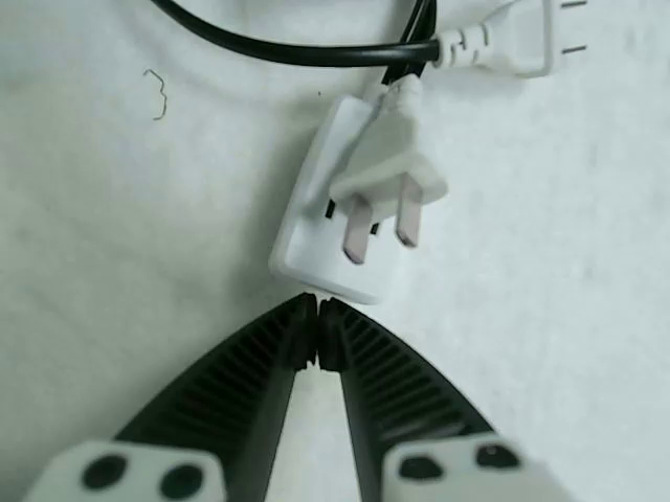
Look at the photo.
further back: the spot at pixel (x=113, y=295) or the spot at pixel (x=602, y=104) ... The spot at pixel (x=602, y=104)
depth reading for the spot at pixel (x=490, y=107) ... 0.149 meters
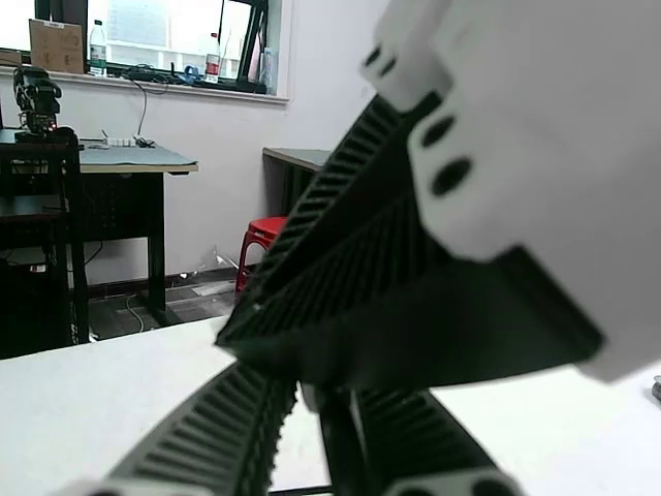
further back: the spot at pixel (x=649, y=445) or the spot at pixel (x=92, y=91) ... The spot at pixel (x=92, y=91)
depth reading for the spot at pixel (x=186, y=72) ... 2.347 meters
